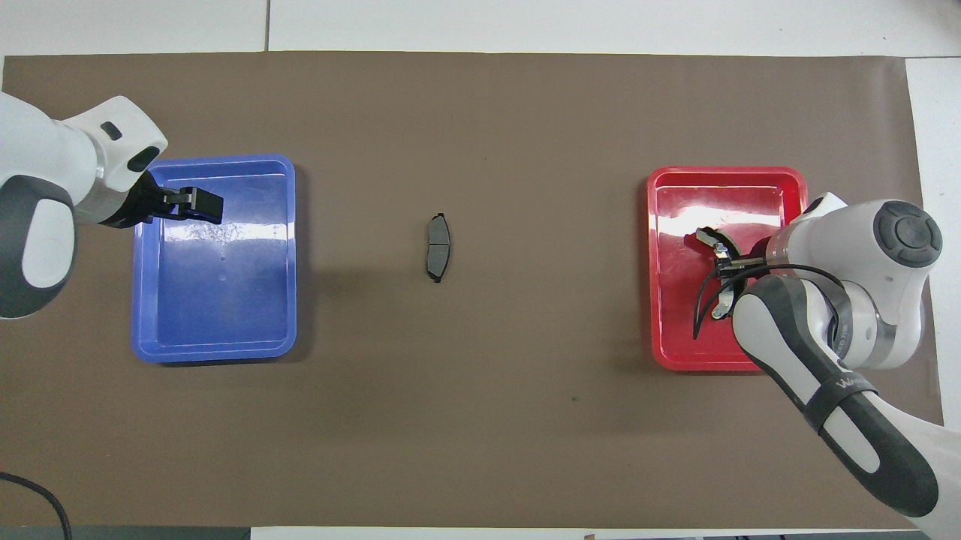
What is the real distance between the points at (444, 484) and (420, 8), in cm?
81.3
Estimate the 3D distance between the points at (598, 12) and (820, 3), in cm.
39.6
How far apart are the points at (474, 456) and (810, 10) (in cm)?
97.0
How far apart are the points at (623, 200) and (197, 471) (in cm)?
82.1
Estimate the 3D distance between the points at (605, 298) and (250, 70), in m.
0.727
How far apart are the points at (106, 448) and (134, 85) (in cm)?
61.1
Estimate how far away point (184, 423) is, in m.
0.824
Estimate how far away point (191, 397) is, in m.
0.837
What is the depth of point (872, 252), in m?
0.499
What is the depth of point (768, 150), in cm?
88.2
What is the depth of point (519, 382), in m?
0.840
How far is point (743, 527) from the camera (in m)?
0.812
